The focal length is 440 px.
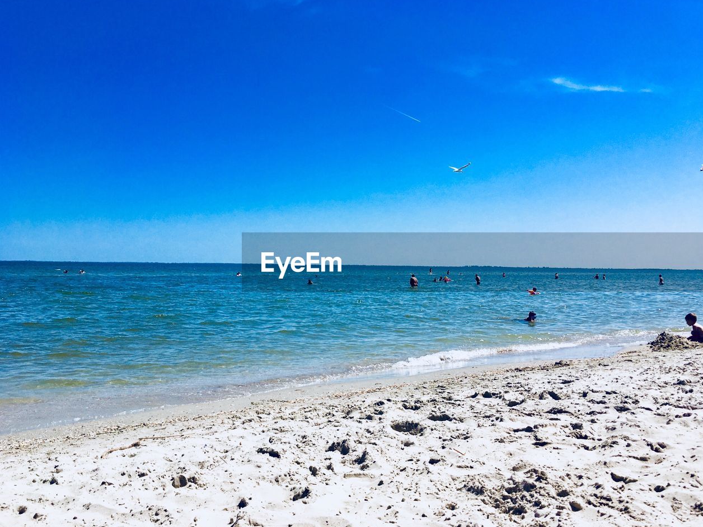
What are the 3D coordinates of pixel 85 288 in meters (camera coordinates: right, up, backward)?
(-22.71, -2.16, -37.30)

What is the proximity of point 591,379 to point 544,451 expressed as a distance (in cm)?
401

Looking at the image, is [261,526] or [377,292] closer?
[261,526]

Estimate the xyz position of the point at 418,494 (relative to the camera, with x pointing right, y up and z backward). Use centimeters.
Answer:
(58, -199, -378)

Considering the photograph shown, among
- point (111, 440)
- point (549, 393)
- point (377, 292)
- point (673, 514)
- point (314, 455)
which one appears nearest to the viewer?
point (673, 514)

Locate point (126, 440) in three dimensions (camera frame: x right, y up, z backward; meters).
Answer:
(-2.85, -2.24, -5.54)

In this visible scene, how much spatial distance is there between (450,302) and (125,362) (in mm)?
19825

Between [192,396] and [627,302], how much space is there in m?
28.7

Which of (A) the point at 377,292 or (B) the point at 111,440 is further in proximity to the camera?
(A) the point at 377,292

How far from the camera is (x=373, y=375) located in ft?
32.8

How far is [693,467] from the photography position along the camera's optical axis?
395 centimetres

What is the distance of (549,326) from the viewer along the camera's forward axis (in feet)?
57.8

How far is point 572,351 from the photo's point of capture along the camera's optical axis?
42.9 feet

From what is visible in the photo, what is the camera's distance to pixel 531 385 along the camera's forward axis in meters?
7.37

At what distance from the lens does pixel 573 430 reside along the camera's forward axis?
198 inches

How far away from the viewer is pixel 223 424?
5959mm

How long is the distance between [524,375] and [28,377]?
10054mm

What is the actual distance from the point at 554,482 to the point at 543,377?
475 cm

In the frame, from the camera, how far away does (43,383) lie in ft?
28.2

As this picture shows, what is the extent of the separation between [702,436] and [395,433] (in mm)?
3266

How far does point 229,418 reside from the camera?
6.39m

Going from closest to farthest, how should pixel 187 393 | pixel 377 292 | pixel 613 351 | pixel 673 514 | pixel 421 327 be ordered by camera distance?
1. pixel 673 514
2. pixel 187 393
3. pixel 613 351
4. pixel 421 327
5. pixel 377 292

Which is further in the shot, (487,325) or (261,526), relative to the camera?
(487,325)
